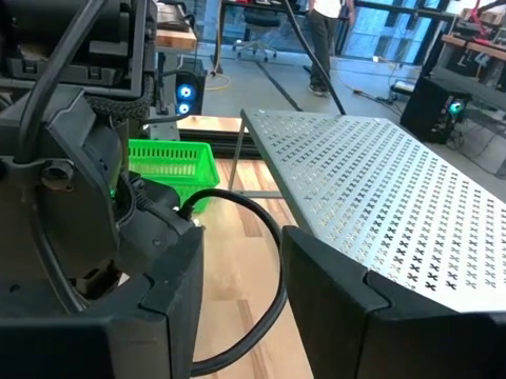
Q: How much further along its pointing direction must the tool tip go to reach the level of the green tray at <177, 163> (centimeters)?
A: 41.2 centimeters
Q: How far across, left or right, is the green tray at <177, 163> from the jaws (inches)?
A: left by 2.8 inches
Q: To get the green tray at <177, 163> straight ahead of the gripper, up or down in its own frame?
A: down
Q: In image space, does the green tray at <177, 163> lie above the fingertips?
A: yes
